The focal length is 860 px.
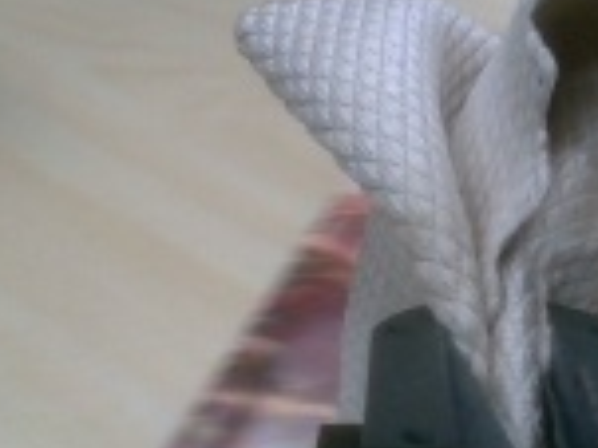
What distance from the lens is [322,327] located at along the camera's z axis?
0.224 metres

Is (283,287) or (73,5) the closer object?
(283,287)

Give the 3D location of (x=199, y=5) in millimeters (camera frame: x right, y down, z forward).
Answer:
(-41, -94, 397)

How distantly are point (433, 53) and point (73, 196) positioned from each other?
207mm

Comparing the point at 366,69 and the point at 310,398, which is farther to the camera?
the point at 310,398

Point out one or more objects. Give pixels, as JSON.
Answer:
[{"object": "towel", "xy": [560, 180]}]

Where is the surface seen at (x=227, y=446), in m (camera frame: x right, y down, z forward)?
(-0.016, 0.052, 0.201)

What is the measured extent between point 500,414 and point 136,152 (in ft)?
0.803

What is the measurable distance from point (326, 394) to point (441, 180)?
0.115 m

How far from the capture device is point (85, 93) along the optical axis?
35.5 cm

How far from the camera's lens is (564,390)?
83 mm

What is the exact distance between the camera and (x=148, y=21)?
0.394 m

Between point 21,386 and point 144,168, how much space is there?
0.321 feet

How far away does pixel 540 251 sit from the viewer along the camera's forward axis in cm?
10.3

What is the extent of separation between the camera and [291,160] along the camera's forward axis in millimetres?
294

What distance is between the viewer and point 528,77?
103mm

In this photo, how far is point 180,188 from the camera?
0.964 feet

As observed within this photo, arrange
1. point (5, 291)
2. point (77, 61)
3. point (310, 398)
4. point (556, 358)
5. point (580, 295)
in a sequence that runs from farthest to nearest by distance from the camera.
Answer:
point (77, 61)
point (5, 291)
point (310, 398)
point (580, 295)
point (556, 358)
